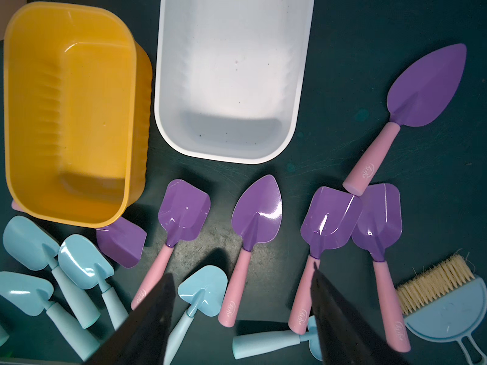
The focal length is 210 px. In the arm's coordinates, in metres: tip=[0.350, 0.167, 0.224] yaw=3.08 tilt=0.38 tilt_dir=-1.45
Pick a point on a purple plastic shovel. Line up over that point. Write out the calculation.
Purple plastic shovel: at (422, 92)
Where the gripper would land: (250, 198)
Gap right in the image ~ 0.223 m
Gap up in the image ~ 0.136 m
Image right, in the arm's axes = (cos(yaw), sin(yaw)) = (cos(3.08), sin(3.08)) = (-0.998, 0.062)
Image up, in the arm's axes = (-sin(yaw), cos(yaw)) = (-0.062, -0.998)
Move = gap right * image right + gap up * image up = 0.223 * (-0.998, 0.062) + 0.136 * (-0.062, -0.998) = (-0.231, -0.122) m
New position = tip + move = (0.350, 0.167) + (-0.231, -0.122) = (0.119, 0.045) m
Length of the move = sqrt((-0.231)**2 + (-0.122)**2) = 0.261 m
Lined up before moving (within 0.02 m)? 0.261 >= 0.02, so no
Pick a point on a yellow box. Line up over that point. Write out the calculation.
Yellow box: at (77, 66)
Where the gripper would land: (250, 198)
Gap right in the image ~ -0.254 m
Gap up in the image ~ 0.177 m
Image right, in the arm's axes = (cos(yaw), sin(yaw)) = (cos(3.08), sin(3.08)) = (-0.998, 0.062)
Image up, in the arm's axes = (-sin(yaw), cos(yaw)) = (-0.062, -0.998)
Move = gap right * image right + gap up * image up = -0.254 * (-0.998, 0.062) + 0.177 * (-0.062, -0.998) = (0.243, -0.192) m
New position = tip + move = (0.350, 0.167) + (0.243, -0.192) = (0.593, -0.025) m
Length of the move = sqrt(0.243**2 + (-0.192)**2) = 0.310 m
Lined up before moving (within 0.02 m)? 0.310 >= 0.02, so no
